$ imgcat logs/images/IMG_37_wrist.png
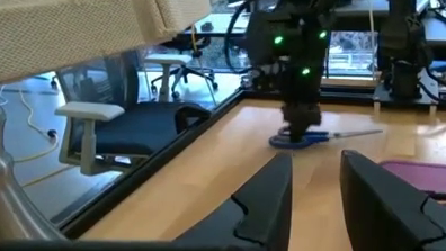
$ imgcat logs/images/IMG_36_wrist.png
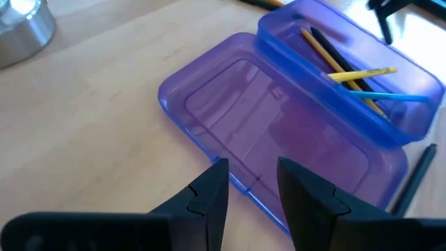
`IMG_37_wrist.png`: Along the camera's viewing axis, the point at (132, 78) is 222 cm out.
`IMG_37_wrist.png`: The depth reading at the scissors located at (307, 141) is 61 cm.
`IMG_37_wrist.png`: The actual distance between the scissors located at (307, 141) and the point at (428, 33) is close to 67 cm.
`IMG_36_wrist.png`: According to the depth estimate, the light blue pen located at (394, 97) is 29 cm from the camera.
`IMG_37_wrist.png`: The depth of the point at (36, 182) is 248 cm.
